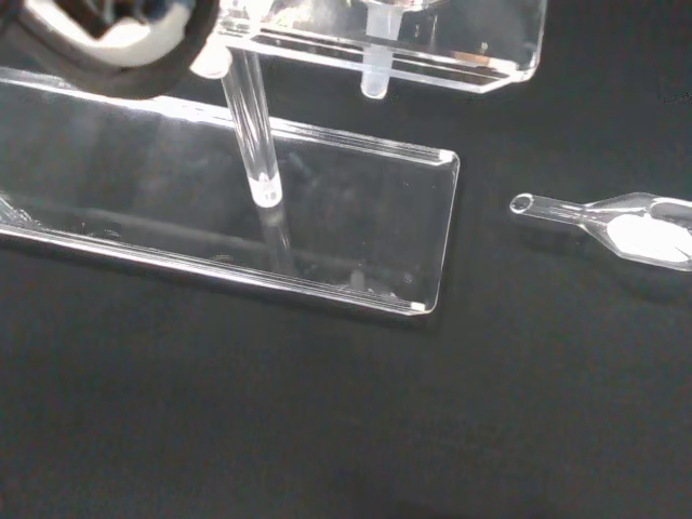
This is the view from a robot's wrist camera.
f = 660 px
How far off is the point at (184,378) from the point at (315,397) (centimetres)?
The distance separating the point at (315,397) and the point at (184,378) is roughly 6.5 centimetres.

Along the viewing direction, how far away is the point at (315,397) (centimetres)?
The range from the camera to the point at (315,397) is 32.5 centimetres.

Estimate how far from the lens the point at (184,378) is. [centimetres]
The point at (184,378) has a depth from the camera of 32.7 centimetres.

Estimate the distance between the camera and the point at (254,282). [centimetres]
In camera coordinates, the point at (254,282) has a depth of 34.6 centimetres.

camera to the point at (229,469) distance pls
[centimetres]
Along the camera's viewing axis, the point at (229,469) is 31.1 centimetres out.

What's the as-the-crow-flies distance from the point at (229,469) to the point at (580,415) (centimetres)?
Between the point at (229,469) and the point at (580,415), the distance is 17.1 centimetres.

